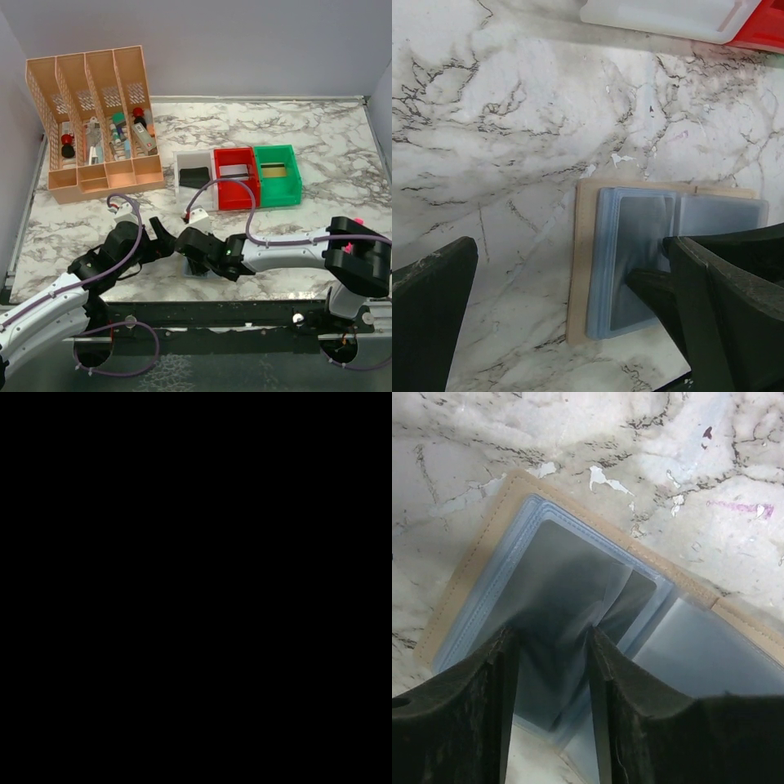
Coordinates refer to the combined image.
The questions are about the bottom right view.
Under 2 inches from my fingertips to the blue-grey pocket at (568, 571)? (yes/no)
yes

